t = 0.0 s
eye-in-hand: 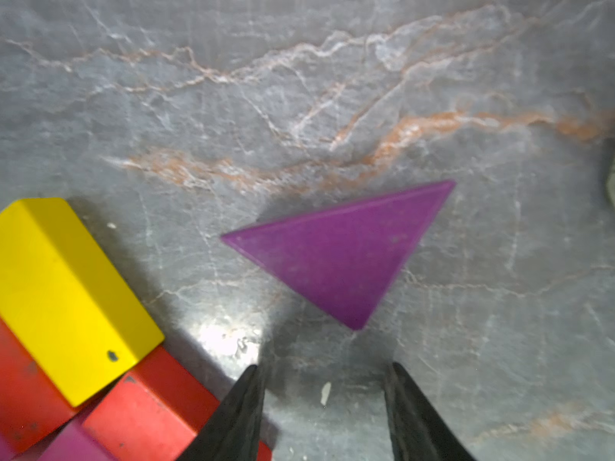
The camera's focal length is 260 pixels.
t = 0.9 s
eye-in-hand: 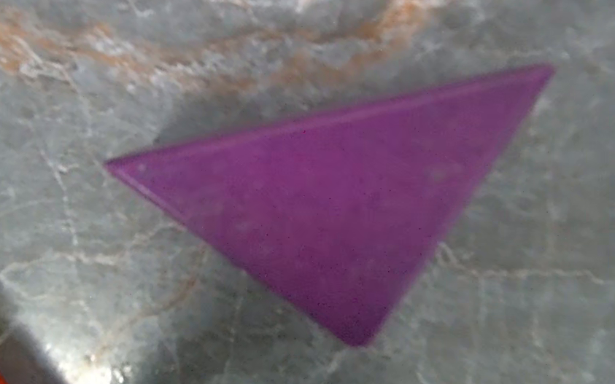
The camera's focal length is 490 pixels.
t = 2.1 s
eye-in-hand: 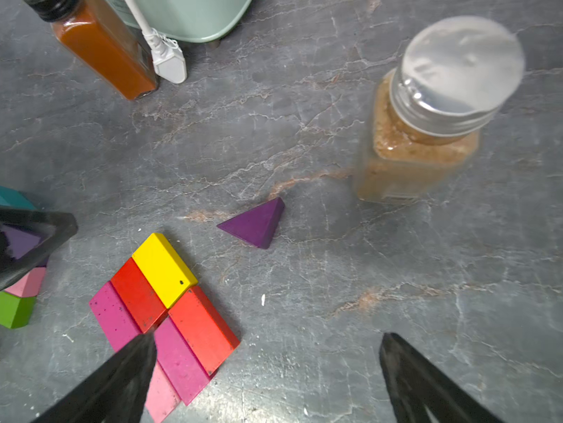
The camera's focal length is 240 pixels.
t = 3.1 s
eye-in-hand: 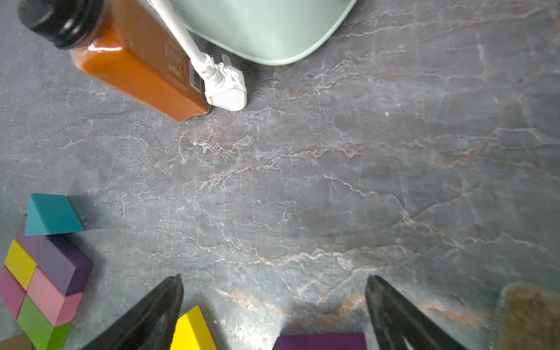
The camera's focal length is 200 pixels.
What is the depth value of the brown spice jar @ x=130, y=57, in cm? Roughly 11 cm
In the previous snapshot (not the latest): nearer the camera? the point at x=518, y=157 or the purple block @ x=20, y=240 The point at x=518, y=157
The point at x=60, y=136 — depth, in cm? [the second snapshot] Roughly 9 cm
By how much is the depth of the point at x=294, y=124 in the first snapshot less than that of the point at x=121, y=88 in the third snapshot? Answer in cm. 16 cm
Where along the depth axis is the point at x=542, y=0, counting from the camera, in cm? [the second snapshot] Roughly 9 cm
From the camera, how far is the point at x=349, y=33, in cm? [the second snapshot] Roughly 9 cm
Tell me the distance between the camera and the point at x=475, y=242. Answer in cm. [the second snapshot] Roughly 10 cm
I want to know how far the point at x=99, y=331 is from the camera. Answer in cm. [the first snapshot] Roughly 9 cm
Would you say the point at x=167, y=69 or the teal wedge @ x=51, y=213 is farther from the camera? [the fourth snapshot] The teal wedge @ x=51, y=213
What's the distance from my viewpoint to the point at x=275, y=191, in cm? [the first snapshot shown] Roughly 9 cm
